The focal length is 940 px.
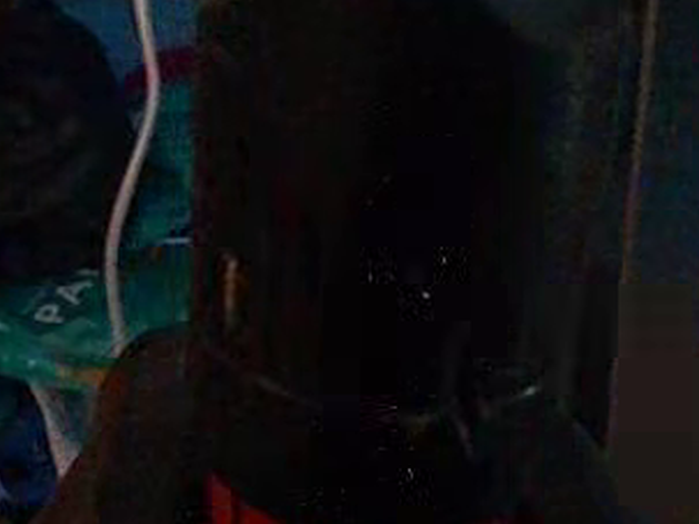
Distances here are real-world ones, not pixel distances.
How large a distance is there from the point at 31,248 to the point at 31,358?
7.9 cm

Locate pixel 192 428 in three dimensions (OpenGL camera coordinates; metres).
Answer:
(-0.011, -0.011, -0.064)

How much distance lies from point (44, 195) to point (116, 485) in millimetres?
589

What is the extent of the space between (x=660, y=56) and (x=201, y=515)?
373mm

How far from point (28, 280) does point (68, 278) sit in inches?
1.14

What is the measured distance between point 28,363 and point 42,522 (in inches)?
23.21

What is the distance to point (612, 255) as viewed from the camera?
44.4 centimetres

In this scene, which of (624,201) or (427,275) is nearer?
(427,275)

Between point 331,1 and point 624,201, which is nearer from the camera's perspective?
point 331,1

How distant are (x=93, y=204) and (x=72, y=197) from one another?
0.049 feet

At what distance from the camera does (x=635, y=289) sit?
44.5 centimetres

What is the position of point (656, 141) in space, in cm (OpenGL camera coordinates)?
(12.8, 5.0, -41.4)

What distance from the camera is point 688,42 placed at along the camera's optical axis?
39.6cm

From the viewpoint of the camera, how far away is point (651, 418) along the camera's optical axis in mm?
482

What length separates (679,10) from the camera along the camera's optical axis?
39.0 cm

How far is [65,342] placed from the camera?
0.612 m

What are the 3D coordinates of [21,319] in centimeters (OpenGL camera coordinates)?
(-22.5, -3.9, -62.5)

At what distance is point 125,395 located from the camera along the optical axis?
0.072m

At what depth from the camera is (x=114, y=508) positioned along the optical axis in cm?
6.1

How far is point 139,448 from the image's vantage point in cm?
6.6
